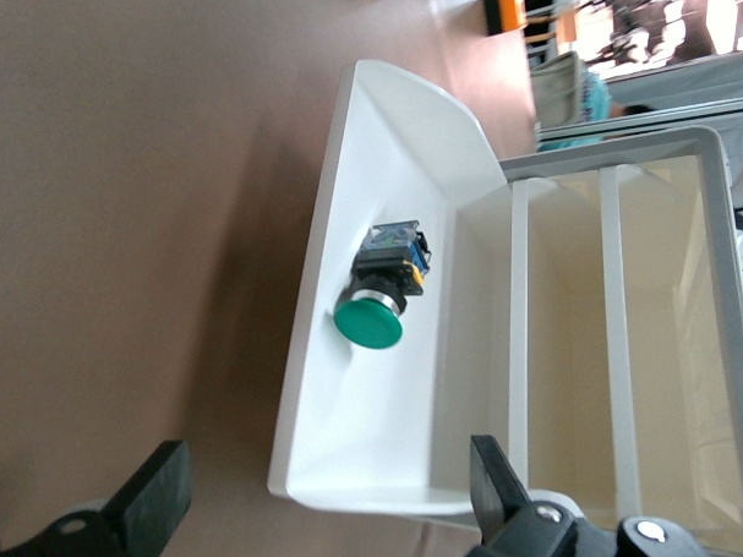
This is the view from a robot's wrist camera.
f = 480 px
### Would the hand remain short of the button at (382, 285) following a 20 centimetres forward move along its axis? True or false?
false

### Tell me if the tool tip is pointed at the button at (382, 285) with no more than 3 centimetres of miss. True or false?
false

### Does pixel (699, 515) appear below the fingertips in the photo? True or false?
true

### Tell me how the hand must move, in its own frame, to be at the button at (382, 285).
2.1 centimetres right, 4.4 centimetres up, 10.4 centimetres forward

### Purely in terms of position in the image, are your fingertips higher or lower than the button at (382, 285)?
lower

